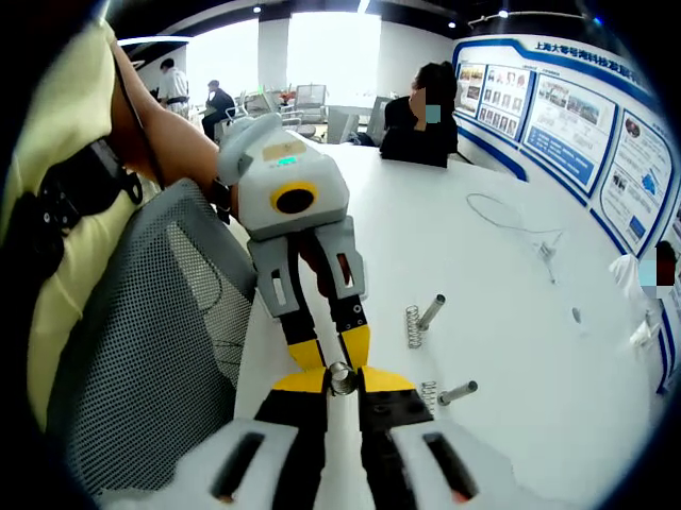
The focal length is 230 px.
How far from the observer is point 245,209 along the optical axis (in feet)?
0.42

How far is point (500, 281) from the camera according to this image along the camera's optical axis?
12.46 inches

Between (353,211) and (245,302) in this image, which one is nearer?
(245,302)

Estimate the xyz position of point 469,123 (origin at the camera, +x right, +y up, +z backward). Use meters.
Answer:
(2.060, 2.287, -2.749)

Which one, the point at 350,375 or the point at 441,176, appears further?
the point at 441,176

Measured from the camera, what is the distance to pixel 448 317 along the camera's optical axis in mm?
266

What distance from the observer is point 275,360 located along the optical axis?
21.6 centimetres

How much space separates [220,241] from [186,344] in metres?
0.13

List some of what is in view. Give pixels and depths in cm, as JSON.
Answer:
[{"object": "spring", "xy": [341, 376], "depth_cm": 11.4}]

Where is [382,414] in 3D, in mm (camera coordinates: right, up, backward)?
(13, -54, -66)

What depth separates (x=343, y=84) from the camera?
119.09 inches

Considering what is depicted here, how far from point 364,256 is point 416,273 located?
3.20 inches

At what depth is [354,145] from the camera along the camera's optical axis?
1212 millimetres

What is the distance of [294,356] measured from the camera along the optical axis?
14.4cm

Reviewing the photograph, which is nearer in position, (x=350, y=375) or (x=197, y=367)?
(x=350, y=375)

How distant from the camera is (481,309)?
0.28 m

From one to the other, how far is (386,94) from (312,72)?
1.38 m

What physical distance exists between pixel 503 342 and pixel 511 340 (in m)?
0.02
